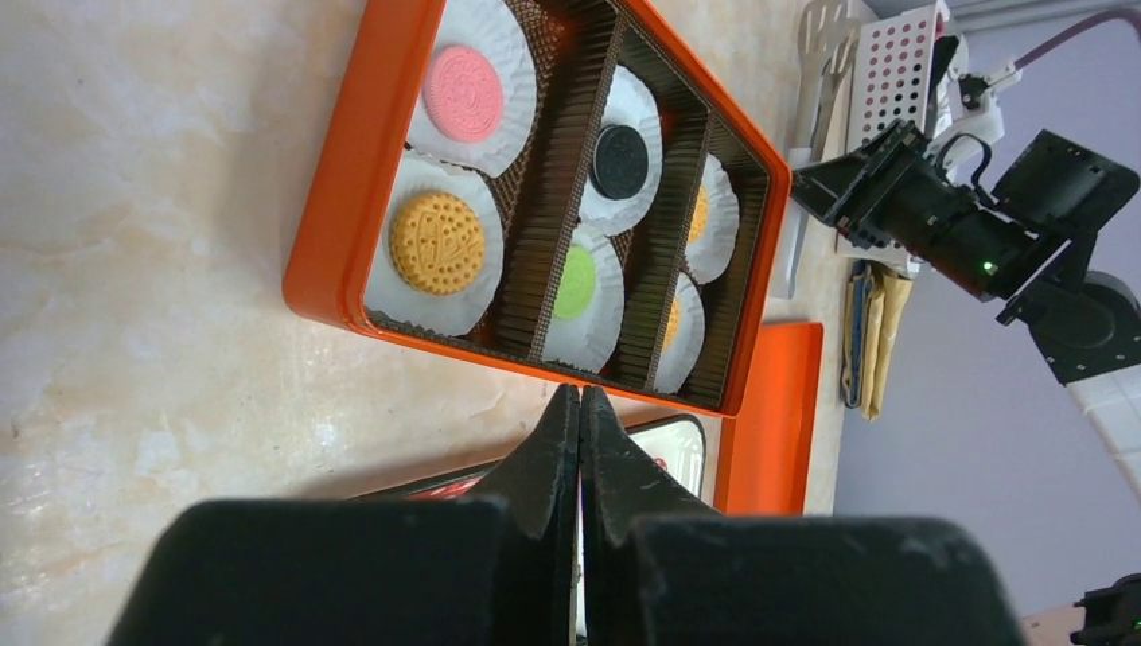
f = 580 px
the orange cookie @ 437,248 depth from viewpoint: 10.8 inches
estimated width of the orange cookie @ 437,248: 1.9 inches
